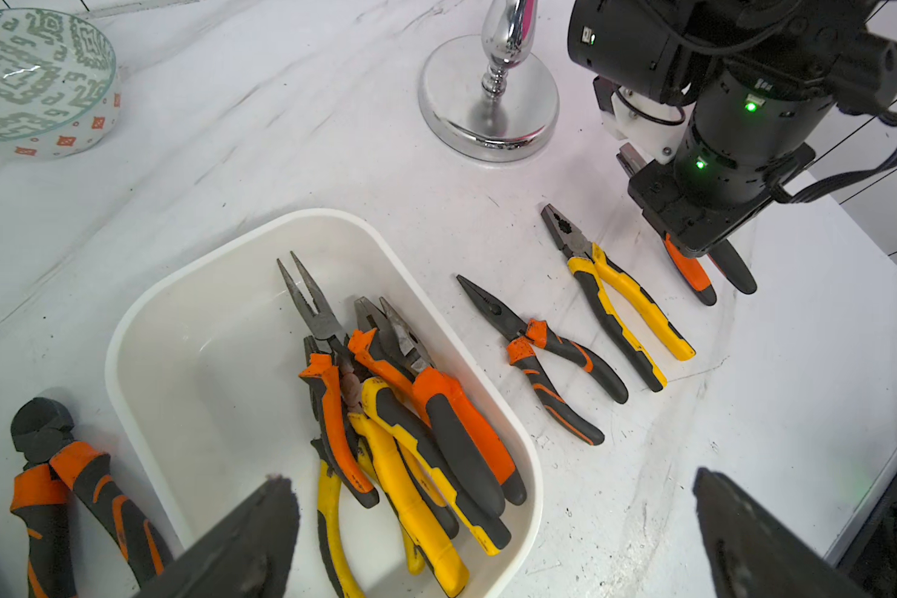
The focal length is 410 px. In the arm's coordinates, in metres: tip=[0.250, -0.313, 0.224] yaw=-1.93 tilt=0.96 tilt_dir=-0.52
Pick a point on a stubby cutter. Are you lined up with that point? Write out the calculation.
Stubby cutter: pixel (65, 487)
Going straight down, the gripper lands at: (423, 485)
Offset right in the image ≈ -0.204 m
Offset up in the image ≈ -0.001 m
Image right, in the arm's axes = (cos(yaw), sin(yaw)) = (cos(-1.93), sin(-1.93)) = (-0.352, -0.936)
Image up, in the arm's axes = (-sin(yaw), cos(yaw)) = (0.936, -0.352)
Move = offset right × image right + offset up × image up = -0.204 × (-0.352, -0.936) + (-0.001) × (0.936, -0.352) = (0.071, 0.191) m
New position = tip + move = (0.250, -0.313) + (0.071, 0.191) = (0.321, -0.122) m
Distance to move = √(0.071² + 0.191²) = 0.204 m
Lined up (within 0.02 m)? 0.204 ≥ 0.02, so no
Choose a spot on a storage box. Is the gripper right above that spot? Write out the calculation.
Storage box: pixel (318, 218)
Going straight down, the gripper lands at: (423, 485)
Offset right in the image ≈ -0.083 m
Offset up in the image ≈ 0.149 m
Image right, in the arm's axes = (cos(yaw), sin(yaw)) = (cos(-1.93), sin(-1.93)) = (-0.352, -0.936)
Image up, in the arm's axes = (-sin(yaw), cos(yaw)) = (0.936, -0.352)
Move = offset right × image right + offset up × image up = -0.083 × (-0.352, -0.936) + 0.149 × (0.936, -0.352) = (0.169, 0.025) m
New position = tip + move = (0.250, -0.313) + (0.169, 0.025) = (0.419, -0.288) m
Distance to move = √(0.169² + 0.025²) = 0.171 m
Lined up (within 0.02 m)? 0.171 ≥ 0.02, so no
